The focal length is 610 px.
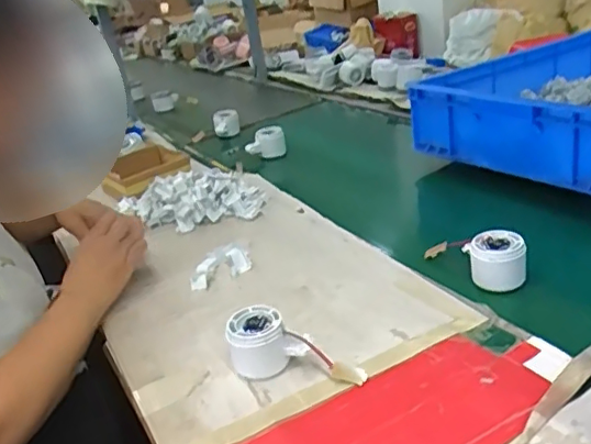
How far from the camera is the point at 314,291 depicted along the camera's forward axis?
748mm

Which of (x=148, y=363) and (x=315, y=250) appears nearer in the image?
(x=148, y=363)

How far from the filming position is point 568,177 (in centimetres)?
83.4

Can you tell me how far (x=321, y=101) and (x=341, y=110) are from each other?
0.071 m

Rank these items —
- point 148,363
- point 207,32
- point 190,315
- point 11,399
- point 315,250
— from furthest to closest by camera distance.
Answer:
1. point 207,32
2. point 315,250
3. point 190,315
4. point 148,363
5. point 11,399

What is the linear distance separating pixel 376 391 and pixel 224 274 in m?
0.318

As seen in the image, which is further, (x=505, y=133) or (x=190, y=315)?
(x=505, y=133)

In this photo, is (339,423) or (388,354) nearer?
(339,423)

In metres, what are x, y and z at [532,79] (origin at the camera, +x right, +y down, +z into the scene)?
(0.451, -0.271, 1.171)

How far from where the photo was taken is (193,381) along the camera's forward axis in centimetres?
60.8

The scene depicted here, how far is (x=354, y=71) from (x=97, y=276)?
1051 mm

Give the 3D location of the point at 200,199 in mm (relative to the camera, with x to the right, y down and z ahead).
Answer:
(-152, -36, 979)

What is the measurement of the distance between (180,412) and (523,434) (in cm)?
30.0

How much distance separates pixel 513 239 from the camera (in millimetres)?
687

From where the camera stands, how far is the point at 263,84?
1.878 metres

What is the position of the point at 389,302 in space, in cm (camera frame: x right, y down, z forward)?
(10.5, 9.0, 68.5)

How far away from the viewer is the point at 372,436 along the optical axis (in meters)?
0.510

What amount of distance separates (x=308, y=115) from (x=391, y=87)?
0.226 metres

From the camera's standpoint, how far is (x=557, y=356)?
560 millimetres

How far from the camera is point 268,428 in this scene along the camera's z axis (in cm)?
53.6

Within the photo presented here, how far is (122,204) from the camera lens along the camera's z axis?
104.6 centimetres

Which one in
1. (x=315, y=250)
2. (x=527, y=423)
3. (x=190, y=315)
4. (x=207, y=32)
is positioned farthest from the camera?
(x=207, y=32)

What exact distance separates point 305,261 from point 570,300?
384 mm
